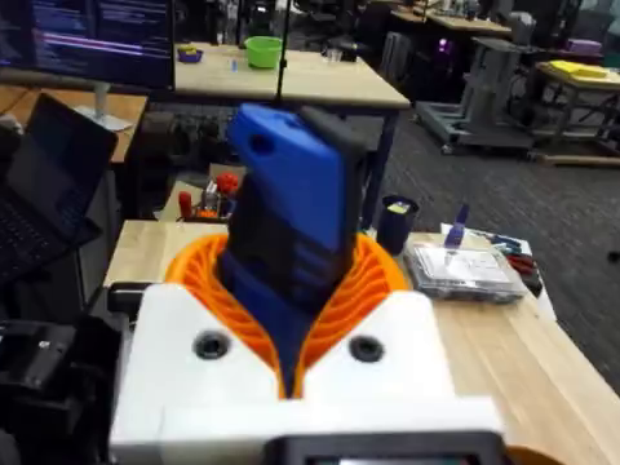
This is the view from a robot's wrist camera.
The depth at the spot at pixel (34, 31) is 54.9 in.
In this image, the spot at pixel (454, 251) is behind the spot at pixel (75, 419) by roughly 23.6 in.
The range from the camera to the spot at pixel (421, 247) is 38.3 in.
The spot at pixel (513, 107) appears at a camera distance of 194.0 in.
As for the spot at pixel (512, 349) and the spot at pixel (519, 159), the farther away is the spot at pixel (519, 159).
Taking depth into account, the spot at pixel (513, 107) and the spot at pixel (454, 251) are 177.7 in apart.
The segment joining the spot at pixel (34, 31) and the spot at pixel (421, 247) has a length of 52.3 in.
